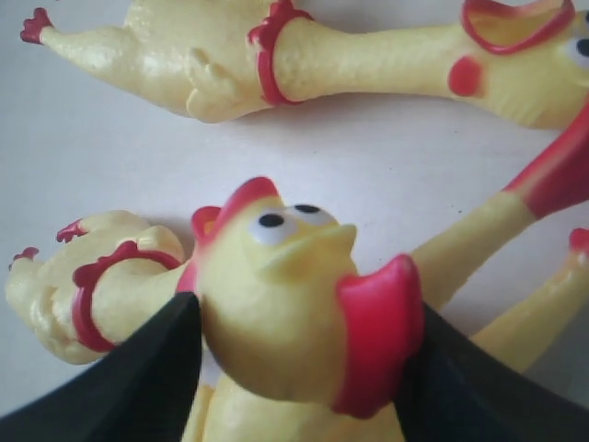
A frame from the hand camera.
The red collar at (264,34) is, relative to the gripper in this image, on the left.
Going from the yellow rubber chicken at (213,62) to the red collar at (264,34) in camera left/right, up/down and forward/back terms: 25 mm right, 10 mm up and 9 mm back.
